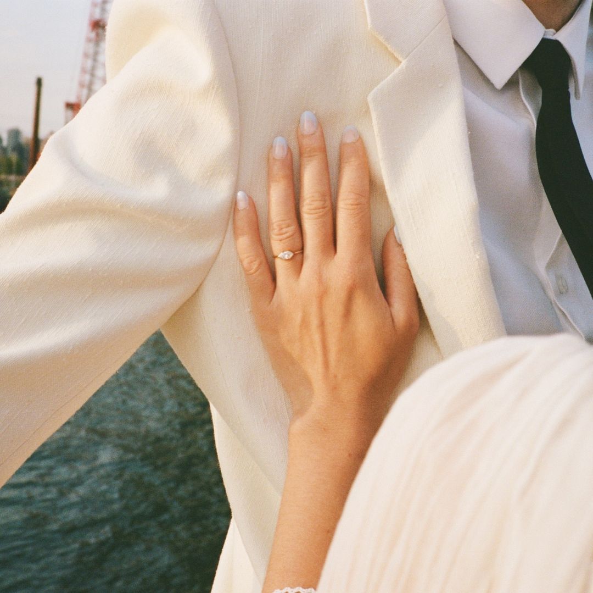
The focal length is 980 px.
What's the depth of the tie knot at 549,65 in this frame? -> Looking through the camera, the tie knot at 549,65 is about 63.5 centimeters away.
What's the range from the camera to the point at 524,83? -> The distance between the lens and the point at 524,83 is 63.7 centimeters.
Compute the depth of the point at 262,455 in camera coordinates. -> Seen from the camera, the point at 262,455 lies at a depth of 59.2 centimeters.
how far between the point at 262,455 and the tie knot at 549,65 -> The point at 262,455 and the tie knot at 549,65 sit about 31.2 centimeters from each other.
